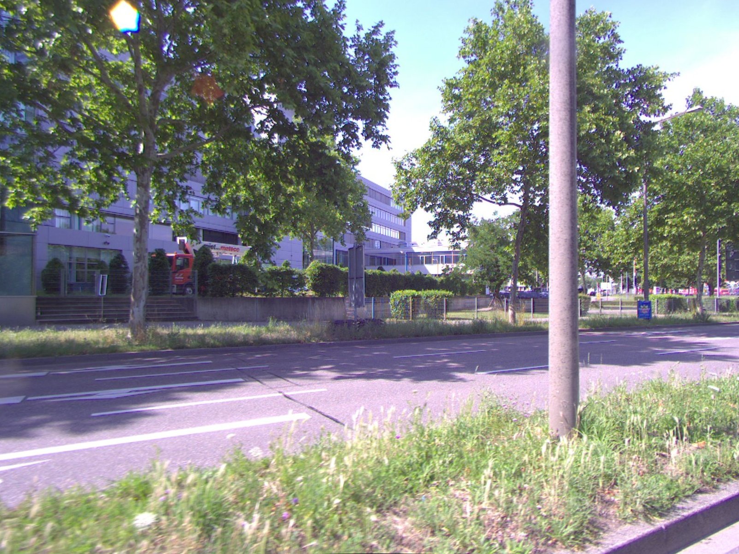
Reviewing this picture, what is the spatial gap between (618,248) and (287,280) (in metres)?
23.1

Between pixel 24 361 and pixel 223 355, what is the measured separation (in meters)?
4.09

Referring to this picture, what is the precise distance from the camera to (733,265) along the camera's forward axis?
31699 millimetres

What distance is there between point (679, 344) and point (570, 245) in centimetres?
1185

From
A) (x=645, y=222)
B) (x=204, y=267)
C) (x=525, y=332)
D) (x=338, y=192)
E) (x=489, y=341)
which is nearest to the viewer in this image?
(x=489, y=341)

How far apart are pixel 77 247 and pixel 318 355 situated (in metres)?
37.3

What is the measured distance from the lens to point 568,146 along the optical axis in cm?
356

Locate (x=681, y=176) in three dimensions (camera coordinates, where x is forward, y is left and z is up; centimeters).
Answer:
(2573, -1788, 554)

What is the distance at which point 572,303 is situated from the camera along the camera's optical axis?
351 cm

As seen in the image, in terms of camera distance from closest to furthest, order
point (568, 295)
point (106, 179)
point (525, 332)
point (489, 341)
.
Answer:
1. point (568, 295)
2. point (106, 179)
3. point (489, 341)
4. point (525, 332)

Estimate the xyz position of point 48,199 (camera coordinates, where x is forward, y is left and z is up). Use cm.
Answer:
(1365, 945, 220)

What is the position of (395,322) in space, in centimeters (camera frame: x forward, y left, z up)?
(1575, -90, -152)

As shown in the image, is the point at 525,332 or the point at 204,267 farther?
the point at 204,267

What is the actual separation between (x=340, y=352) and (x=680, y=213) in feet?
76.9

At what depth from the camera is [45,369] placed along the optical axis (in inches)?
356

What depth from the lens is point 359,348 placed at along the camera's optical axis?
40.3ft

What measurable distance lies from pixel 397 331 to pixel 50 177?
11.7 m

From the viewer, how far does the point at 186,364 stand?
9.36 m

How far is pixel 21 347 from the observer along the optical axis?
33.8 feet

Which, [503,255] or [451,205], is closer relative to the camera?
[451,205]

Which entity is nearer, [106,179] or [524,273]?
[106,179]

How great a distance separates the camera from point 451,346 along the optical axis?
1262 cm

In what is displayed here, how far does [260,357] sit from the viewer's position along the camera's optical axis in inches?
409
